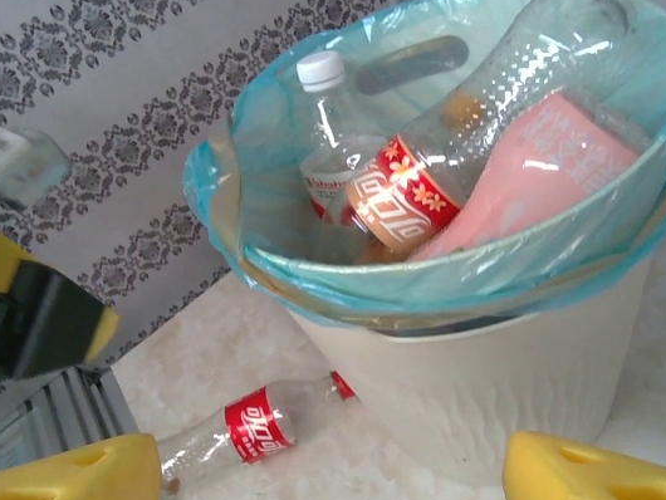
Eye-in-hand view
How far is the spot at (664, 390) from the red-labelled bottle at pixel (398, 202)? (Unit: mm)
Estimated: 306 millimetres.
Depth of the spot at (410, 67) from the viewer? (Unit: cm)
The spot at (410, 67) sits about 38.2 centimetres away.
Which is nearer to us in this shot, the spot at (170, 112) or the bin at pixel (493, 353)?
Closer: the bin at pixel (493, 353)
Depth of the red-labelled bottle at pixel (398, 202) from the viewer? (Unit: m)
Its depth is about 0.276 metres.
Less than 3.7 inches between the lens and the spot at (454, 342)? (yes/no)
no
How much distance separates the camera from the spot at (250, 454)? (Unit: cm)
Maybe 45.3 centimetres.
